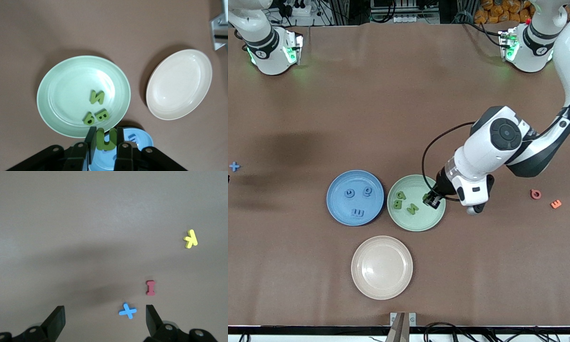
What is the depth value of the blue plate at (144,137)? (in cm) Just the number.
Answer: 40.9
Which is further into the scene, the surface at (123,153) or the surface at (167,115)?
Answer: surface at (167,115)
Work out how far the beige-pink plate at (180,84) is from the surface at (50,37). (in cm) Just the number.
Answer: 33.8
